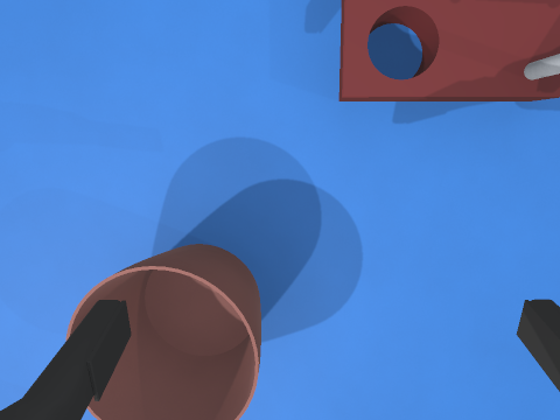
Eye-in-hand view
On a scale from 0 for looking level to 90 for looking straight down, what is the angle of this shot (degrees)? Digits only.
79
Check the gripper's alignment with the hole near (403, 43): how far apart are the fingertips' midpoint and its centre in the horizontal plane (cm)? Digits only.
8.3
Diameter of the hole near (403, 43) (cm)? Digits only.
2.8
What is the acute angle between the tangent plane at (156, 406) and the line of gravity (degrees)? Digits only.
6
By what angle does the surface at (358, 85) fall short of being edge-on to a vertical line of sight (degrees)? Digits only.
90
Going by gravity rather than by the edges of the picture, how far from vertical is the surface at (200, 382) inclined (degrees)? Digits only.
8
